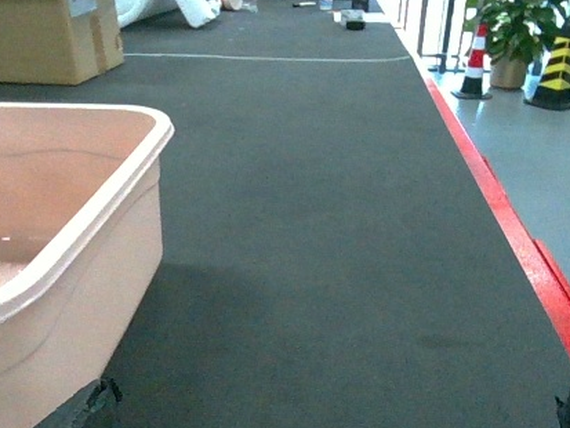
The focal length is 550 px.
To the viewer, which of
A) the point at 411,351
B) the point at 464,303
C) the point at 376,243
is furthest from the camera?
the point at 376,243

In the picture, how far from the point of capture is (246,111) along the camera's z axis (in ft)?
3.504

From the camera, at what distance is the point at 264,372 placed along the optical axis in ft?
1.356

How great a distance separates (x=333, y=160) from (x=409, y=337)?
42.6 cm

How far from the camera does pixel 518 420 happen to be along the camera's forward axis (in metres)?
0.369

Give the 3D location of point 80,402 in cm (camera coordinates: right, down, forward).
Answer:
(-3.4, 3.2, 9.0)

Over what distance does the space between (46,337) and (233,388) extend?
0.149 meters

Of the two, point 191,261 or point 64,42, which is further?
point 64,42

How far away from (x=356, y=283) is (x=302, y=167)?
1.042 feet

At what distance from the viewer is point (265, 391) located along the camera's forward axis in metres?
0.395

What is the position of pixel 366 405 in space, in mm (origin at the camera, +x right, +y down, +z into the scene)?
(58, 136, 382)

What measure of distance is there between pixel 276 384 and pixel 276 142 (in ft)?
1.837

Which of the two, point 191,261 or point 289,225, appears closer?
point 191,261

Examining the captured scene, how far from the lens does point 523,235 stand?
0.614m

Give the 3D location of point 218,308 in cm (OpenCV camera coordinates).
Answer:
(-5.9, 8.5, 48.7)

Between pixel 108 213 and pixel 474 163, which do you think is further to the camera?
pixel 474 163

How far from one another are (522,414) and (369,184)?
0.429 metres

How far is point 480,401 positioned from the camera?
1.266ft

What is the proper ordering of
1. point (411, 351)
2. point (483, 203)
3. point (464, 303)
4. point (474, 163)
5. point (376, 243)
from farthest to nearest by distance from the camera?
point (474, 163) → point (483, 203) → point (376, 243) → point (464, 303) → point (411, 351)

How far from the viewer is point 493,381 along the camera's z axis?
40.4 cm

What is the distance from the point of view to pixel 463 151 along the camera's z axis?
34.77 inches

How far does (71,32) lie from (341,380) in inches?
41.72

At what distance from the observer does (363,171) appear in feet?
2.632
